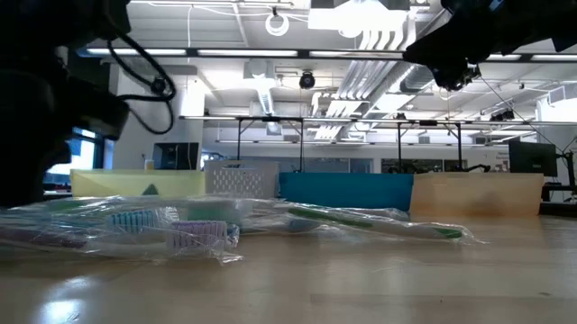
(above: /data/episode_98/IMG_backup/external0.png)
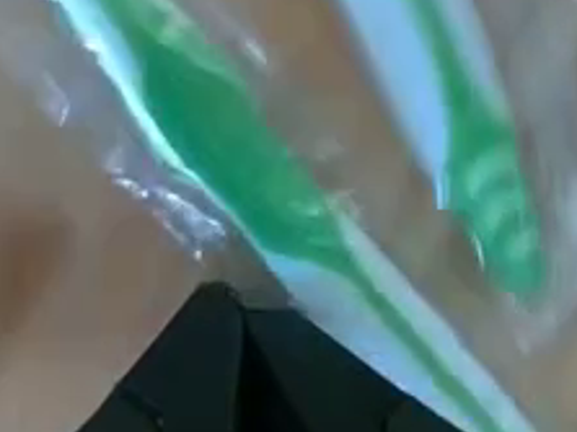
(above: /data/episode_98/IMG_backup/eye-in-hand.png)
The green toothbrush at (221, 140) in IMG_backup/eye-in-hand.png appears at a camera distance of 0.100 m.
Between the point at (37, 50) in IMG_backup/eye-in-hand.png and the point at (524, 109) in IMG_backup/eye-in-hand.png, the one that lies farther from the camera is the point at (524, 109) in IMG_backup/eye-in-hand.png.
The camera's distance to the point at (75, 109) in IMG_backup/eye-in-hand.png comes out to 0.093 m.
